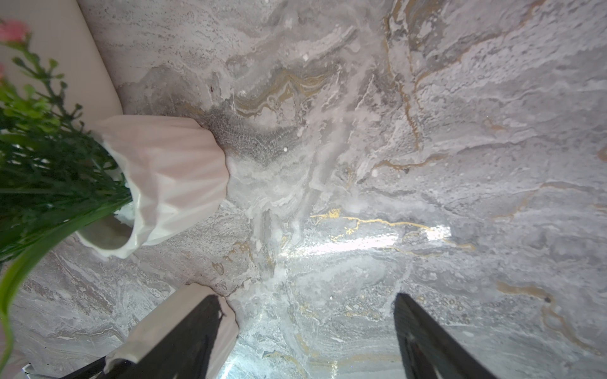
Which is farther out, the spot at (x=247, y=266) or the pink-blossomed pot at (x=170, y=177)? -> the spot at (x=247, y=266)
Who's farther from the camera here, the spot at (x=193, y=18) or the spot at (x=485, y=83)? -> the spot at (x=193, y=18)
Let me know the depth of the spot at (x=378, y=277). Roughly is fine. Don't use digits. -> eighteen centimetres
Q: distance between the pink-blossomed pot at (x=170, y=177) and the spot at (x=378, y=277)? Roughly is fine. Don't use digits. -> seventeen centimetres
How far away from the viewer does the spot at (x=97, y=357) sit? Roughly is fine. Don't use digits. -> thirty-eight centimetres
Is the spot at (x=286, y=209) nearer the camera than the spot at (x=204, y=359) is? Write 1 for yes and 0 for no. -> 0
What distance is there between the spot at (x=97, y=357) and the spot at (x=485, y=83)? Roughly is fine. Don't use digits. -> sixty-three centimetres
